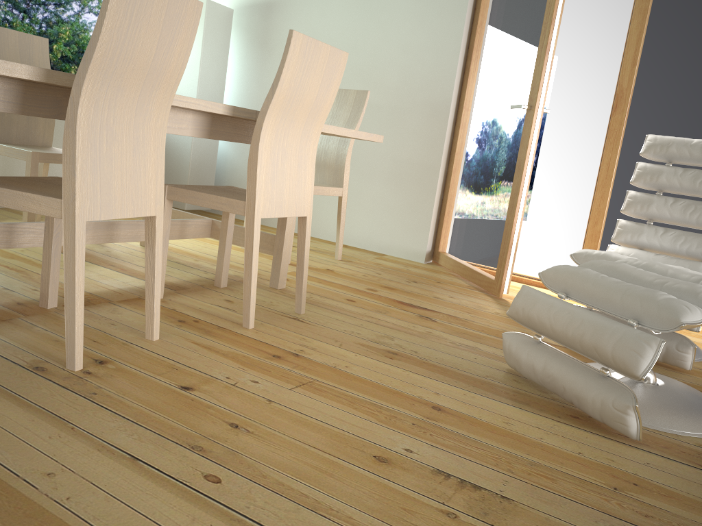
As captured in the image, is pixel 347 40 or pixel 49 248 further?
pixel 347 40

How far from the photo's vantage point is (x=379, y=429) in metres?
1.50

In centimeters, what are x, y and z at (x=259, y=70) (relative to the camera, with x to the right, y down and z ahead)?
(-69, -132, 458)

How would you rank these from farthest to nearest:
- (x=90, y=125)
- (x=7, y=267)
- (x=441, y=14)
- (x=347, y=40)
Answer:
1. (x=347, y=40)
2. (x=441, y=14)
3. (x=7, y=267)
4. (x=90, y=125)

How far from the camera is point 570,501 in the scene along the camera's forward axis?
51.1 inches

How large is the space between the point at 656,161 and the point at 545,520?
9.07 feet

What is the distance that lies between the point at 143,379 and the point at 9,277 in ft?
3.55

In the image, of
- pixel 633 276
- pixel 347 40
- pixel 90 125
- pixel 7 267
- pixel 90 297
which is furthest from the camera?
pixel 347 40

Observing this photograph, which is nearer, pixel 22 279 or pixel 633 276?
pixel 633 276

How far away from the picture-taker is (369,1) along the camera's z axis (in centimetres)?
408

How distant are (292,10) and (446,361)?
3211 millimetres

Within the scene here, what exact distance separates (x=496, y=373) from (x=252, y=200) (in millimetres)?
1013

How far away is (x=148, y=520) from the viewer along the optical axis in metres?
1.03

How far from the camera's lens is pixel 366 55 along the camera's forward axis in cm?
412

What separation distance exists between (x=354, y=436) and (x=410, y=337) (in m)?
0.89

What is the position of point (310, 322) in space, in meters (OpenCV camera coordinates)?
(-0.15, 0.30, 2.31)

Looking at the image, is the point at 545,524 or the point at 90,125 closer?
the point at 545,524

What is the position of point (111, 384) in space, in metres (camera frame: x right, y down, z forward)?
(-0.60, 0.35, 1.53)

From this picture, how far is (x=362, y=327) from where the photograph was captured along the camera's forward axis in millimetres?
2345

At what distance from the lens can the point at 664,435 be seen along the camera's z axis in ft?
5.68

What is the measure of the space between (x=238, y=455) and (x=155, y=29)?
1093 millimetres

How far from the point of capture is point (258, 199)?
208cm

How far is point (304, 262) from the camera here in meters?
2.38
